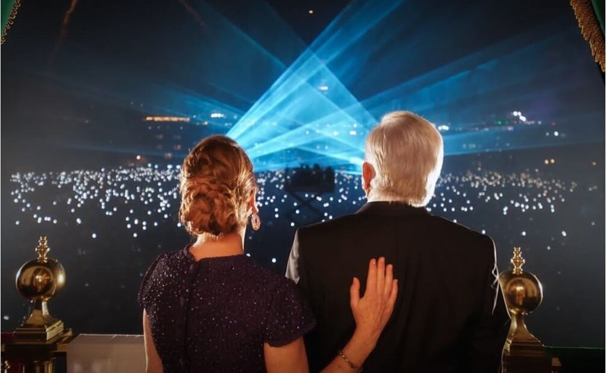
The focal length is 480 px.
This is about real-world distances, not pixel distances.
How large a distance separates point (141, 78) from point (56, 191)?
2751 millimetres

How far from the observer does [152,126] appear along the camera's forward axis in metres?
11.8

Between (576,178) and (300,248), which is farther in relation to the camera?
(576,178)

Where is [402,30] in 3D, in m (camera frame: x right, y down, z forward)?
(1.77, -2.80, 8.65)

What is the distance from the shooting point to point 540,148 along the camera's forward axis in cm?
1001

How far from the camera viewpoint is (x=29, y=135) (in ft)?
28.3

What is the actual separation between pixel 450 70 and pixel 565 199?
12.9ft

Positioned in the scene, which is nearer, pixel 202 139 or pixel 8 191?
pixel 202 139

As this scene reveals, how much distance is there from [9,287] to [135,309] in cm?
156

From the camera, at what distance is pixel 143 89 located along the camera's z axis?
9.38 metres

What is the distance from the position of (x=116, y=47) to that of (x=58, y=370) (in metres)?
7.94

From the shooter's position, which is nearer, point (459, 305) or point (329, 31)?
point (459, 305)

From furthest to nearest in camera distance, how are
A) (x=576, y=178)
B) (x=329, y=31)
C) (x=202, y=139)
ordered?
(x=576, y=178)
(x=329, y=31)
(x=202, y=139)

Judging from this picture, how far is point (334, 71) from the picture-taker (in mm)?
8914

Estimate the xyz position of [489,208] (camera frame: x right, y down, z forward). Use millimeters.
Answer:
(3574, 422, 9266)

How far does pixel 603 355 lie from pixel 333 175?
30.1 ft

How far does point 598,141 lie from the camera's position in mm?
9422

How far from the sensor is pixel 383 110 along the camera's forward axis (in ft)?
31.6

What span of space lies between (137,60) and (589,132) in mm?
8839

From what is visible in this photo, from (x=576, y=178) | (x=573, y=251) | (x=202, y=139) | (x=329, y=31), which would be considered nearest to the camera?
(x=202, y=139)

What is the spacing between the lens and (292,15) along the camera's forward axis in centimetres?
679

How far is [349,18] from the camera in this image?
779cm

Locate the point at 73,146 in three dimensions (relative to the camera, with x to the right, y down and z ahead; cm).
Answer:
(-482, -84, 1016)
